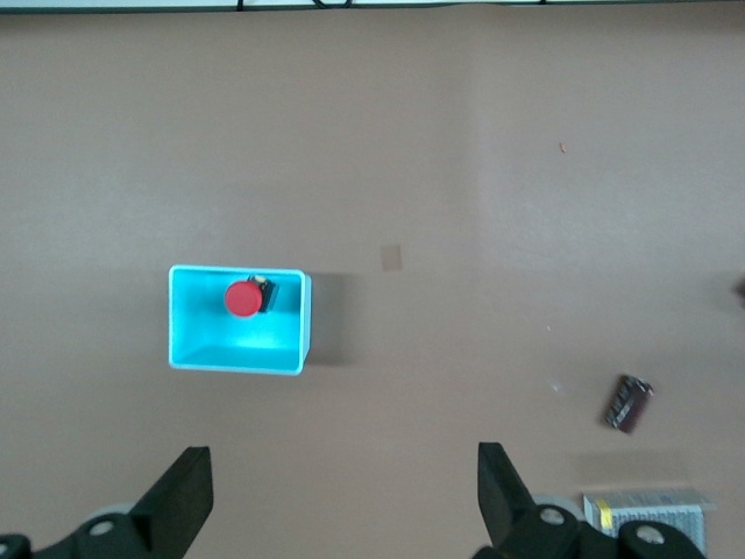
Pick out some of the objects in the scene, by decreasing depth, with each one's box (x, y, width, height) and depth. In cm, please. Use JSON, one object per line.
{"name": "blue plastic bin", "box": [169, 264, 143, 111], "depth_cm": 53.8}
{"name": "small black object", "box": [605, 375, 49, 59], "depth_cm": 50.4}
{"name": "small black object", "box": [248, 276, 29, 37], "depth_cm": 49.7}
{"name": "red bottle cap", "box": [225, 281, 38, 36], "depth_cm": 45.7}

